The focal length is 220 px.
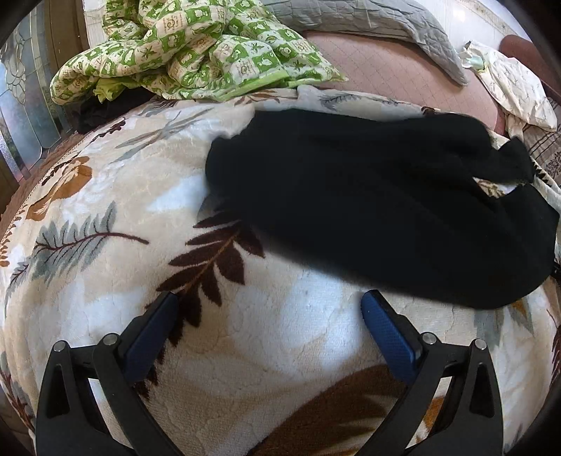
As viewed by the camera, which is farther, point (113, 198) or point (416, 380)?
point (113, 198)

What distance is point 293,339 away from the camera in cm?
9.4

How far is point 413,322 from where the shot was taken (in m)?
0.092

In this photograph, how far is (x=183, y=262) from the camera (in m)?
0.121

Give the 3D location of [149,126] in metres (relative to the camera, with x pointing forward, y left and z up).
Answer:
(0.277, 0.192, 0.163)

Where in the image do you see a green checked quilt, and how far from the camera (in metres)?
(182, 52), 0.275 metres

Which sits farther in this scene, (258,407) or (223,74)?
(223,74)

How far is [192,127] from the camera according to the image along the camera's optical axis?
0.655 feet

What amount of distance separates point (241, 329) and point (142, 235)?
0.090m

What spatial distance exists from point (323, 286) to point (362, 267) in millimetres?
25

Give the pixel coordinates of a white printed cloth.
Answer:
(515, 84)

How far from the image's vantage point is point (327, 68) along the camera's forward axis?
0.315 m

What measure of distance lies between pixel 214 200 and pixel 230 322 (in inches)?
3.53

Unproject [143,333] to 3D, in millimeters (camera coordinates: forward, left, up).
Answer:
(70, 51, -42)

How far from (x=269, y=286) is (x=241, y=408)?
6.6 centimetres

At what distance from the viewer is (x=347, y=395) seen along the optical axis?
0.072 m

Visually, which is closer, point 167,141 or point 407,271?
point 407,271

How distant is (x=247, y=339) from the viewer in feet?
0.309

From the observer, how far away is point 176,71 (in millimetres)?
304

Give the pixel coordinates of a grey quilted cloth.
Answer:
(392,31)
